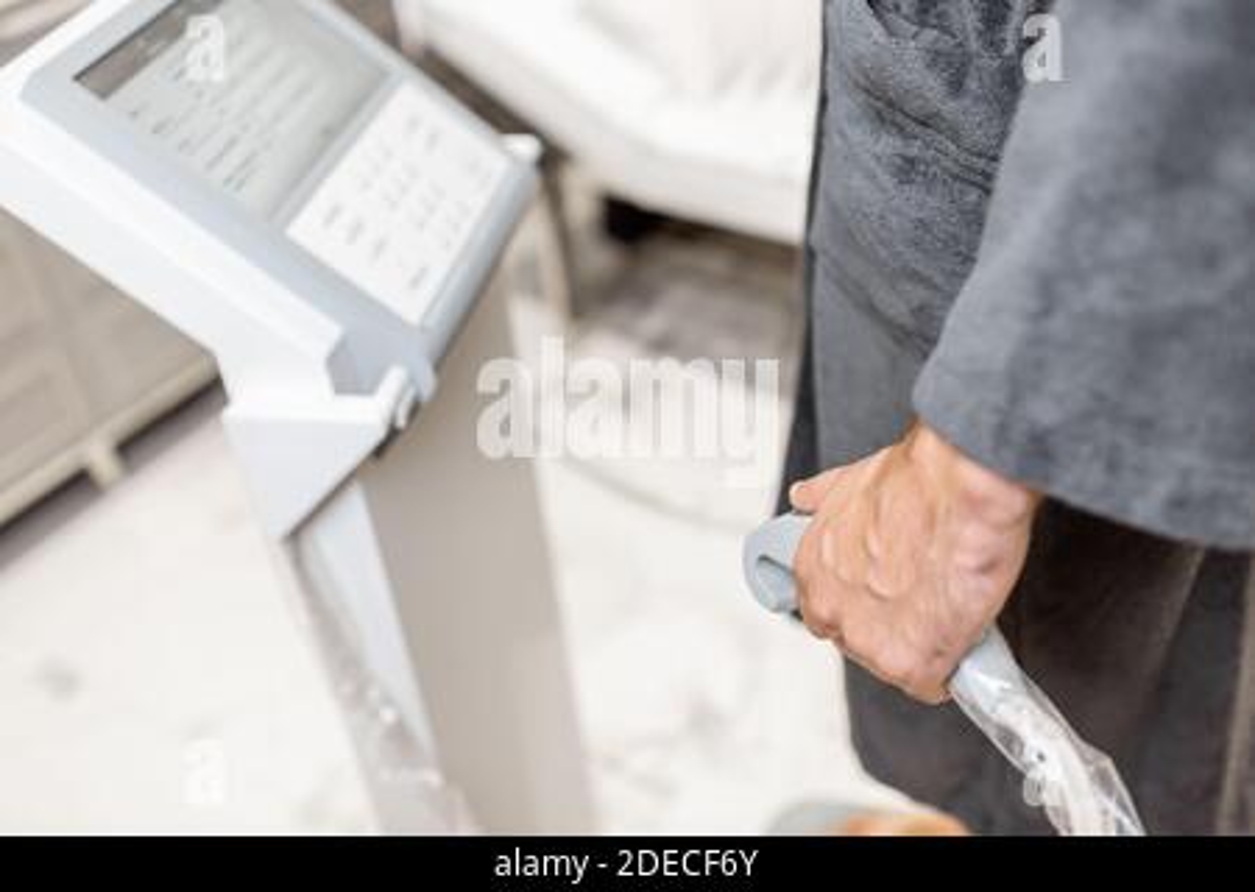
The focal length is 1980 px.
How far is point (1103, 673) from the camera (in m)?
1.206
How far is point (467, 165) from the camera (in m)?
1.208
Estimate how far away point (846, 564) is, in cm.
93.5
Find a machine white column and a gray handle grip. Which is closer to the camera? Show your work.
Machine white column: at (453, 611), depth: about 129.4 cm
Gray handle grip: at (785, 600), depth: about 100.5 cm
Compare the depths: 100.5 < 129.4
Closer: gray handle grip
